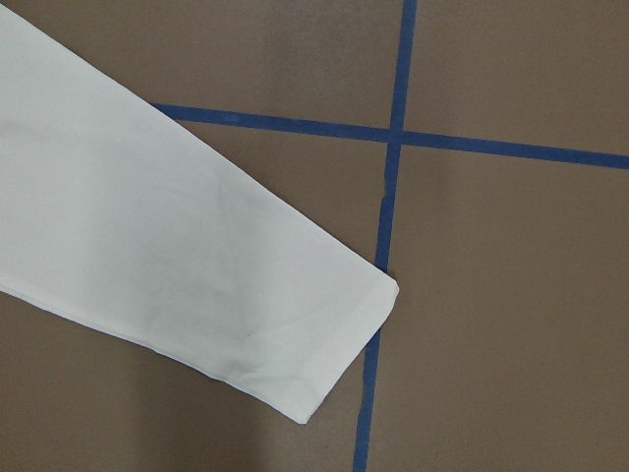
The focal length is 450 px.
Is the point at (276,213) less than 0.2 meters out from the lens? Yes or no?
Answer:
no
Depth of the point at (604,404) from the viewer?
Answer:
0.343 meters
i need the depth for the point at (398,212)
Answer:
0.335 meters
